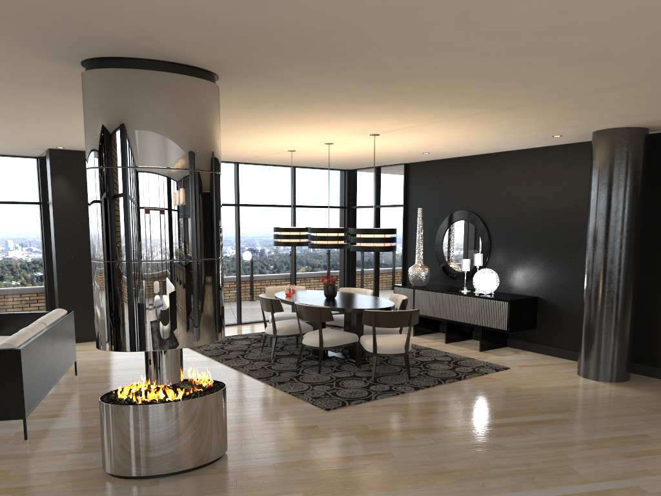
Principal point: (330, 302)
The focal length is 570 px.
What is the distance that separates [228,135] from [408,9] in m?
4.26

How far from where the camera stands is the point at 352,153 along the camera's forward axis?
8225mm

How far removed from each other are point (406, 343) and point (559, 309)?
2454 mm

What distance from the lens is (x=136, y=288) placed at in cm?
368

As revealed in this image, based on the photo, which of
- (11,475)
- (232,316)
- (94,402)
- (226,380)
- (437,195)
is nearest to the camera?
(11,475)

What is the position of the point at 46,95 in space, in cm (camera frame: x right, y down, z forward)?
(-228, -165, 456)

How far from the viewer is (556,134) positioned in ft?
21.2

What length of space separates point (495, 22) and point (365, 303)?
14.3 feet

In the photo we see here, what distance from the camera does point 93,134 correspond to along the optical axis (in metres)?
3.58

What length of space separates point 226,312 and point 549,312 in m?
5.13

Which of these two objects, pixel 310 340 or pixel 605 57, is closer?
pixel 605 57

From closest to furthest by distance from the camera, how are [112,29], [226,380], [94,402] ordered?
1. [112,29]
2. [94,402]
3. [226,380]

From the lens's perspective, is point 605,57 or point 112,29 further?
point 605,57

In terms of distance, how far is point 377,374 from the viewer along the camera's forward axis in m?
6.57

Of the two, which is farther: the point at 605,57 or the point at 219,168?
the point at 219,168

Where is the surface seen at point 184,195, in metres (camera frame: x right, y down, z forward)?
(-0.95, -0.70, 3.73)

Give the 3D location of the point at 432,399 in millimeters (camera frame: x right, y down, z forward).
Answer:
(1012, 964, 5674)

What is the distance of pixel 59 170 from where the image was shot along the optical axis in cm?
788

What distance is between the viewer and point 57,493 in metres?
3.68

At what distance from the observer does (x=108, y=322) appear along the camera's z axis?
12.2 feet

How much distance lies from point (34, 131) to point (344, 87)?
400 centimetres

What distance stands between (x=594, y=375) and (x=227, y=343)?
4.82 metres

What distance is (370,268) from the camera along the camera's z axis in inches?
413
